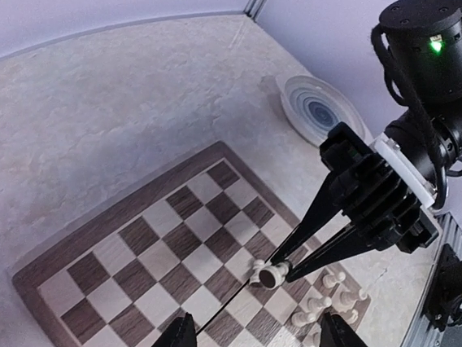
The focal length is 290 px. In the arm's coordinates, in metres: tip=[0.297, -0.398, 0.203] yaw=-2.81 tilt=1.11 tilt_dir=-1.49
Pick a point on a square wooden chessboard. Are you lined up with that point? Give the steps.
Square wooden chessboard: at (172, 251)
Going straight down, the gripper lands at: (169, 345)
Offset right in the picture ≈ -0.008 m
Offset up in the picture ≈ 0.088 m
Picture right, in the arm's axes = (cos(yaw), sin(yaw)) = (cos(-2.81), sin(-2.81)) = (-0.946, -0.326)
Picture up, in the arm's axes = (-sin(yaw), cos(yaw)) = (0.326, -0.946)
Move = offset right * picture right + offset up * picture up = -0.008 * (-0.946, -0.326) + 0.088 * (0.326, -0.946) = (0.036, -0.081) m
New position = tip + move = (0.297, -0.398) + (0.036, -0.081) = (0.333, -0.479) m
Length of the move = sqrt(0.036^2 + (-0.081)^2) = 0.089 m
Lined up (within 0.02 m)? 0.089 >= 0.02, so no
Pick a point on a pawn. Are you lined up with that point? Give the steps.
Pawn: at (331, 279)
Going straight down, the gripper lands at: (169, 345)
Offset right in the picture ≈ 0.175 m
Offset up in the picture ≈ 0.076 m
Picture right, in the arm's axes = (cos(yaw), sin(yaw)) = (cos(-2.81), sin(-2.81)) = (-0.946, -0.326)
Picture up, in the arm's axes = (-sin(yaw), cos(yaw)) = (0.326, -0.946)
Move = offset right * picture right + offset up * picture up = 0.175 * (-0.946, -0.326) + 0.076 * (0.326, -0.946) = (-0.141, -0.129) m
New position = tip + move = (0.297, -0.398) + (-0.141, -0.129) = (0.156, -0.527) m
Length of the move = sqrt((-0.141)^2 + (-0.129)^2) = 0.191 m
Lined up (within 0.02 m)? 0.191 >= 0.02, so no
